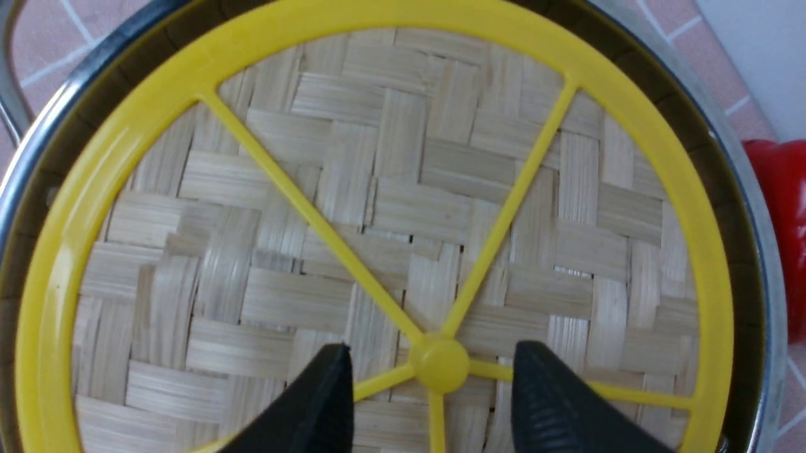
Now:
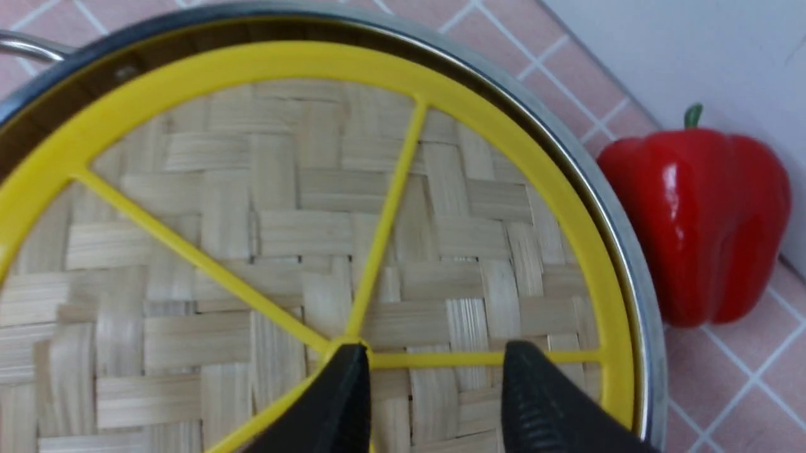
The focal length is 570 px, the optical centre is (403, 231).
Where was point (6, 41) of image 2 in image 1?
out of view
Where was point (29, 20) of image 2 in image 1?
out of view
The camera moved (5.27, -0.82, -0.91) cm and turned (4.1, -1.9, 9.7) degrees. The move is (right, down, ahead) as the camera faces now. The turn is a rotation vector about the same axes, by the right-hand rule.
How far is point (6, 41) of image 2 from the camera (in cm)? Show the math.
In image 1: out of view, so can't triangulate
Estimated depth ~ 25.6 cm
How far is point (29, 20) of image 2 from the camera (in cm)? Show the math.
In image 1: out of view, so can't triangulate
Estimated depth ~ 26.5 cm
